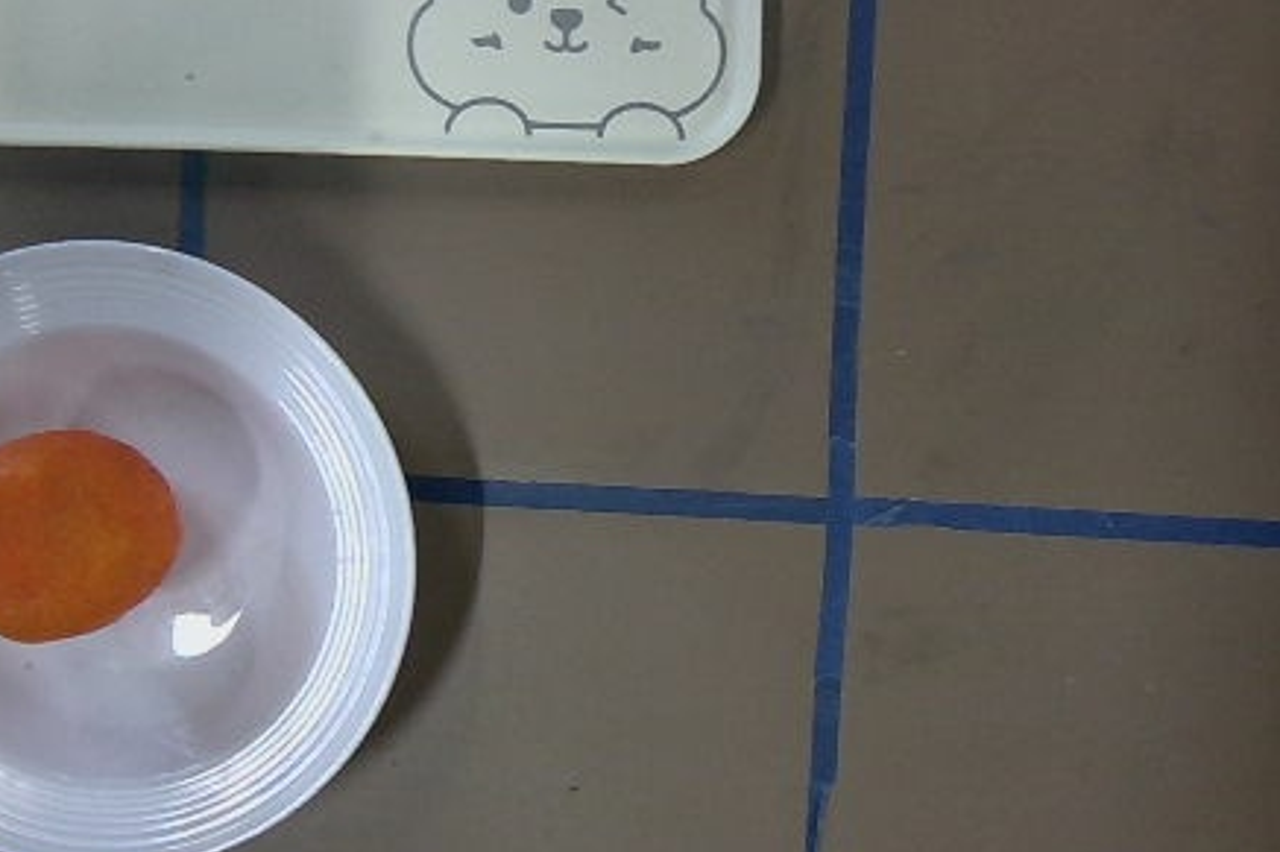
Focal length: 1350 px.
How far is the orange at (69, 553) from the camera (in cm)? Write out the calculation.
Physical size ≈ 7.0 cm
Edge pixels: (12, 439), (105, 625)
Size in the image = √((105 − 12)² + (625 − 439)²) = 208 px
Distance = focal length × physical size / size in the image = 1350 × 7.0 / 208 = 45.4 cm
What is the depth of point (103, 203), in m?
0.505
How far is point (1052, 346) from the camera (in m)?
0.504
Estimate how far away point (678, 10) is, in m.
0.498
